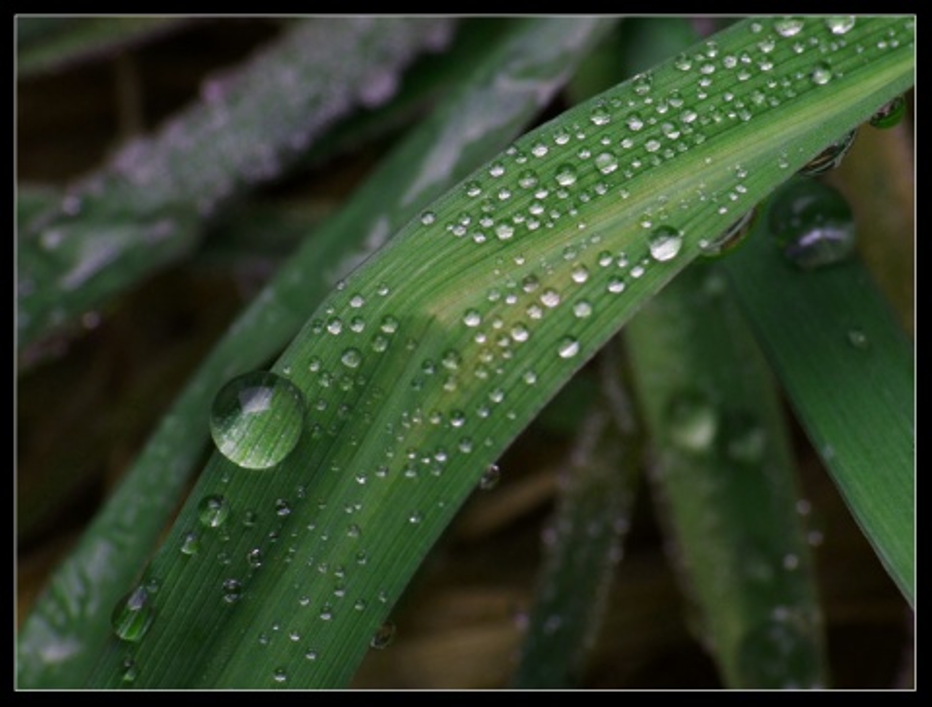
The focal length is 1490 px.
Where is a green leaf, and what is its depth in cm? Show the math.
Pixel: (476, 344)
Opposite edges: (92, 682), (901, 18)
Apparent size = sqrt((901 - 92)^2 + (682 - 18)^2) = 1047 px
Real size ≈ 4.6 cm
Distance from the camera = focal length * real size / apparent size = 1490 * 4.6 / 1047 = 6.5 cm
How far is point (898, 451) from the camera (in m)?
0.074
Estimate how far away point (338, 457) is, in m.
0.065
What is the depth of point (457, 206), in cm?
6.8
